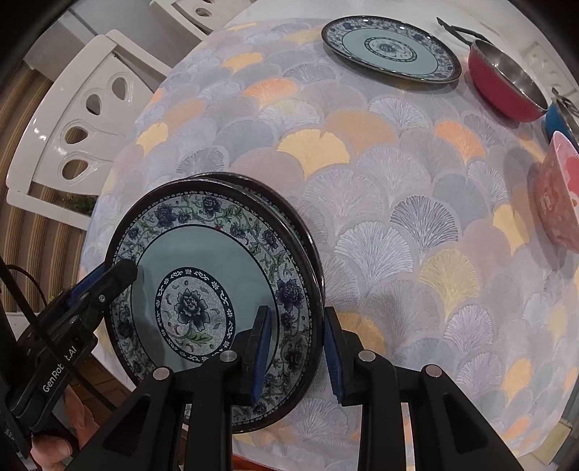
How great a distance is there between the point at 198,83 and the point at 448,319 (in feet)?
1.160

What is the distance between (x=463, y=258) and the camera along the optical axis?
0.131 meters

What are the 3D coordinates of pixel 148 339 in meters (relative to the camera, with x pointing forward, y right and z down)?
(0.141, -0.113, 0.065)

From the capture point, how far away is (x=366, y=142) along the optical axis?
15.5 centimetres

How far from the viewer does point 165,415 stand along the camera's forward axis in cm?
4.8

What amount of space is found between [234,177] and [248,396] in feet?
0.408

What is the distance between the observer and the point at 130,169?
0.195 m

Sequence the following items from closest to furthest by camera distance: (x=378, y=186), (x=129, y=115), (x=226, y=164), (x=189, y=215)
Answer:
(x=189, y=215), (x=378, y=186), (x=226, y=164), (x=129, y=115)

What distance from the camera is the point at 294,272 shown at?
0.114 m

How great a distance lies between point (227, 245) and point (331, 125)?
0.129 meters

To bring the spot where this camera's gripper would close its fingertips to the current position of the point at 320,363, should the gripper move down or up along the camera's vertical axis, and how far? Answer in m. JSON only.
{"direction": "down", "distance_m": 0.037}

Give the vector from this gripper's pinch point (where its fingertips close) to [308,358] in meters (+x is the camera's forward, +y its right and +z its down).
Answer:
(-0.019, 0.008, 0.017)

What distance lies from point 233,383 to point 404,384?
0.061 m

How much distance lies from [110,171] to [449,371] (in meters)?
0.413

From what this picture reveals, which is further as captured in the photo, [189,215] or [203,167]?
[203,167]

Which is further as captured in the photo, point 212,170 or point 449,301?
point 212,170

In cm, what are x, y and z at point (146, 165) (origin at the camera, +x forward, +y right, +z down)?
(19.1, -15.8, -10.0)

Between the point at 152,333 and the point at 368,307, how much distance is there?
0.528 ft

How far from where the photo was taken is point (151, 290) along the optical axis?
14.0cm

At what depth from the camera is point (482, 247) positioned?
0.423 feet

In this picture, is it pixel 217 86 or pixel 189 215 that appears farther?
pixel 217 86

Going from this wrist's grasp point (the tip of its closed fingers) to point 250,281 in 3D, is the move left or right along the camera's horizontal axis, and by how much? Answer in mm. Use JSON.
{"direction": "left", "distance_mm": 25}

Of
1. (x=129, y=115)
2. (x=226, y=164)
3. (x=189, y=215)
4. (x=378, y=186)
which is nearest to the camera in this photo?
(x=189, y=215)

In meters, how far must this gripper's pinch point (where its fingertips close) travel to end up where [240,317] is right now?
0.032

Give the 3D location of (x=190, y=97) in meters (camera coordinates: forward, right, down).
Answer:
(0.194, -0.120, -0.189)

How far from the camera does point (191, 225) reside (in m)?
0.130

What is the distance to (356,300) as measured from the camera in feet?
0.469
